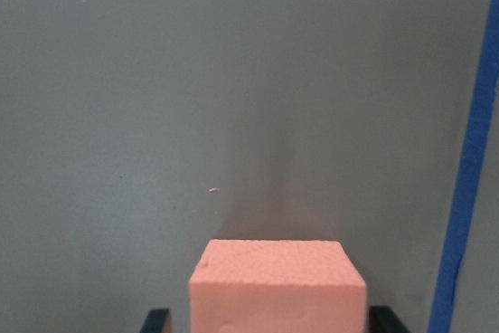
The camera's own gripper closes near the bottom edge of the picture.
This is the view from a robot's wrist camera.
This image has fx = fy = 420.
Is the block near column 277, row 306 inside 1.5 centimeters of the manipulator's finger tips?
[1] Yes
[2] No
2
